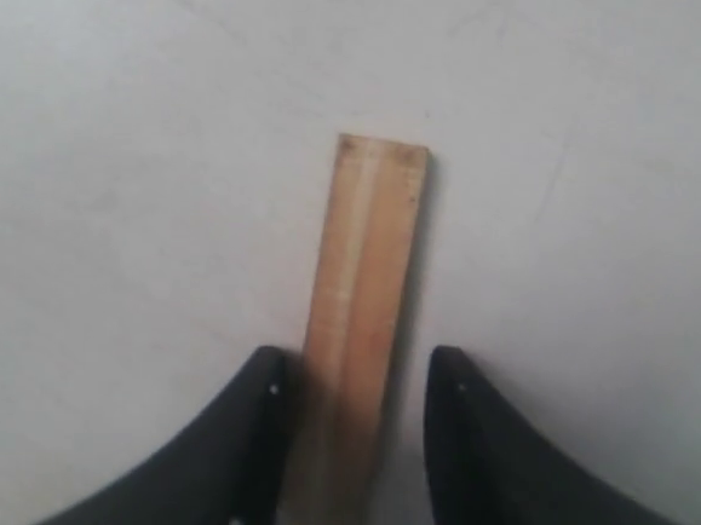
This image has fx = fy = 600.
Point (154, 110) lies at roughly 4.6 inches from the camera.
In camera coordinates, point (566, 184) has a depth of 4.7 inches.
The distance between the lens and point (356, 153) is 4.3 inches.
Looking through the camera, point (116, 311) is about 4.9 inches away.
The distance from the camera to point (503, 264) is 4.8 inches.
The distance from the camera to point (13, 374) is 4.9 inches.
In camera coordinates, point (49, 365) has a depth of 4.9 inches.
